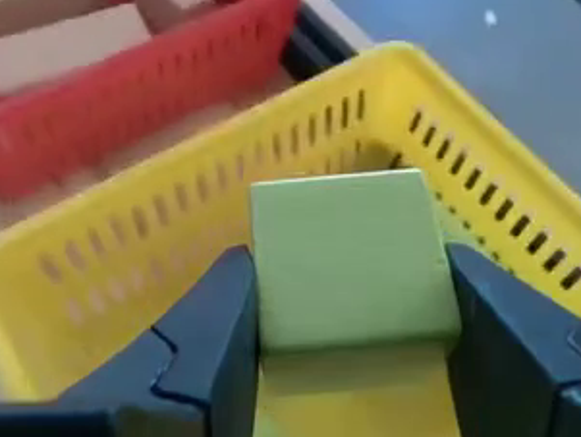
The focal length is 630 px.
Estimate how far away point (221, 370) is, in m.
0.070
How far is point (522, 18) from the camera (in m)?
1.535
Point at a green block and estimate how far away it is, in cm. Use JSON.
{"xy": [358, 310], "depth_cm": 9.0}
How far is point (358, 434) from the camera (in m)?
0.191
